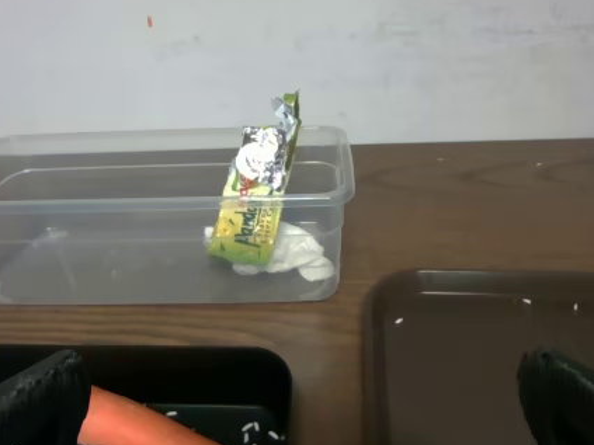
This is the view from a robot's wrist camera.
the tub at pixel 120,225 horizontal offset from tool tip = 125 mm to the left.
tool tip to the tub at pixel 120,225 along axis = 202 mm.
